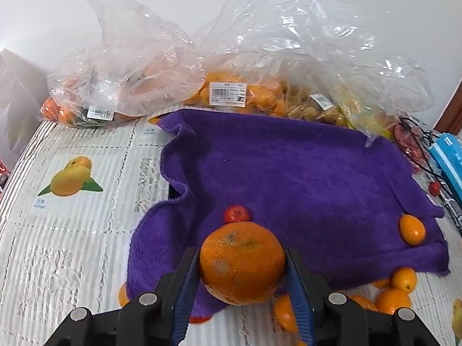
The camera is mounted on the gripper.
which direction does the purple towel near (333,198) need to be dragged to reach the small orange near (411,228), right or left?
Answer: right
On screen, relative to the large orange near (242,257), is the purple towel near (333,198) up or down?
Answer: up
In this image, would the small red fruit near (235,214) be right or left of the purple towel near (333,198)?
Answer: left
To get the small orange near (411,228) over to the large orange near (242,257), would it have to go right or left in the image?
Answer: left
The purple towel near (333,198) is staying where it is; to get the large orange near (242,257) there, must it go farther from the camera or closer to it?
Answer: farther
